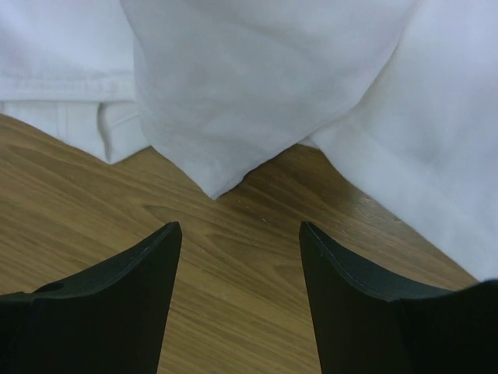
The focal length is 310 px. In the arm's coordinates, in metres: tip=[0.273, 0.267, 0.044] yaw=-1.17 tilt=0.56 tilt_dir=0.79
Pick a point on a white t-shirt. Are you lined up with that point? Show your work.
White t-shirt: pixel (234, 102)
Going straight down, the gripper lands at: (252, 205)
Error right in the image: about -0.007 m
Error up in the image: about 0.057 m
Image right, in the arm's axes = (cos(yaw), sin(yaw)) = (cos(-1.17), sin(-1.17)) = (0.390, -0.921)
Image up, in the arm's axes = (-sin(yaw), cos(yaw)) = (0.921, 0.390)
Move = error right * image right + error up * image up = -0.007 * (0.390, -0.921) + 0.057 * (0.921, 0.390) = (0.050, 0.029) m
Goal = tip + move = (0.273, 0.267) + (0.050, 0.029) = (0.323, 0.296) m
Length of the move = sqrt(0.050^2 + 0.029^2) = 0.058 m
Lined up (within 0.02 m)? 0.058 >= 0.02, so no
